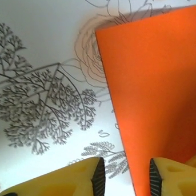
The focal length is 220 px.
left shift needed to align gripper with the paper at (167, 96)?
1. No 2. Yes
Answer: 1. No
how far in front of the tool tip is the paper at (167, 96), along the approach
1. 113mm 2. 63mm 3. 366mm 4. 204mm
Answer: 2. 63mm
